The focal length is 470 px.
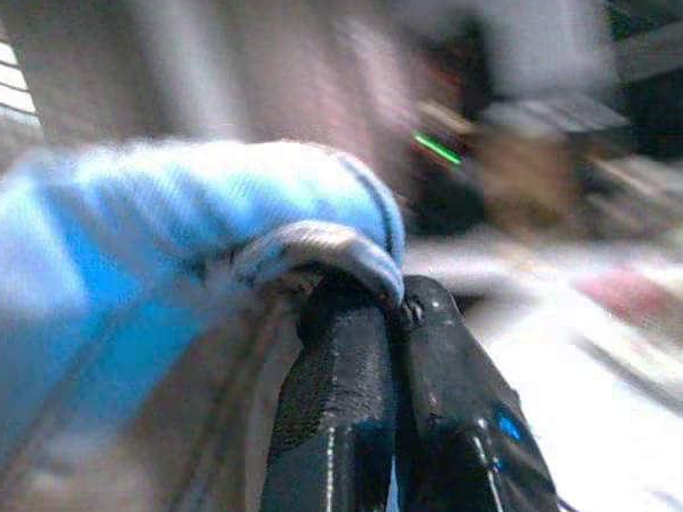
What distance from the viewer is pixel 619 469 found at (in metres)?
0.514

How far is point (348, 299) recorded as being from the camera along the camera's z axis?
0.075 m

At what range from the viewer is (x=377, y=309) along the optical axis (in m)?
0.076

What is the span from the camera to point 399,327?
7.3cm

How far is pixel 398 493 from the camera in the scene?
0.068 meters

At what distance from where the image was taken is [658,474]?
50.4 centimetres

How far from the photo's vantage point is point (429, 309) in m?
0.074

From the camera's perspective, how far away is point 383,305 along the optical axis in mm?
77

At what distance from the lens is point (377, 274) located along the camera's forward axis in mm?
78
